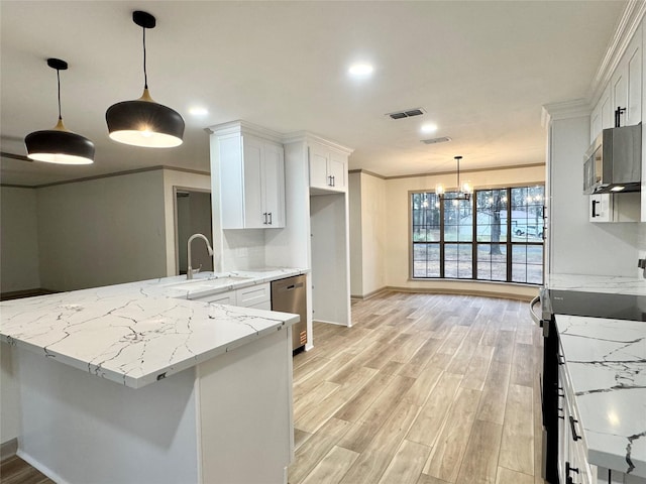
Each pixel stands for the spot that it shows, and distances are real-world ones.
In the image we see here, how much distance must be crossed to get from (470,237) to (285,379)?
618 centimetres

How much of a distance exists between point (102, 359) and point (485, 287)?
6.91 meters

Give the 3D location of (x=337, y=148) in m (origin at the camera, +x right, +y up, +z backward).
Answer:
(0.20, 1.27, -4.71)

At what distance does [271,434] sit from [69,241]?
8.20 m

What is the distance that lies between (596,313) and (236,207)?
3.16m

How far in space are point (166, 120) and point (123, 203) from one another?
5786 millimetres

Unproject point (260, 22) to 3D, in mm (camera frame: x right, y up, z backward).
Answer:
(-338, 1196, -1888)

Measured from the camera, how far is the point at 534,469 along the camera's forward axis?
2.03m

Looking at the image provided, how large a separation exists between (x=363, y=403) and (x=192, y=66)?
9.36ft

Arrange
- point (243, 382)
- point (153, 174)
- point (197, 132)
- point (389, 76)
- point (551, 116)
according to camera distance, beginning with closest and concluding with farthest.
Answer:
point (243, 382) → point (389, 76) → point (551, 116) → point (197, 132) → point (153, 174)

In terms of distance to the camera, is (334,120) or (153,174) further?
(153,174)

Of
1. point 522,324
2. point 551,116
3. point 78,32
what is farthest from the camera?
point 522,324

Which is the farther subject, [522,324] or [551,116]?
[522,324]

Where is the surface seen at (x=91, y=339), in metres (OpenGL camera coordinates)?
(-1.02, -0.43, -1.52)

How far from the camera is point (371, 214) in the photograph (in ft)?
23.0

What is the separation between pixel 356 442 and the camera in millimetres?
2330

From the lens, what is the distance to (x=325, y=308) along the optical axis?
5.28m

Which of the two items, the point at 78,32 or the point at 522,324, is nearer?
the point at 78,32

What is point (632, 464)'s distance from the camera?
722 millimetres

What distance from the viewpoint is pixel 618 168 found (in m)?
1.80

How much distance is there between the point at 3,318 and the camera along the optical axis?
1.93 meters

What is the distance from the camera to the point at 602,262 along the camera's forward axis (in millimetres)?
3129

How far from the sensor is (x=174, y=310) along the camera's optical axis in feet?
6.64
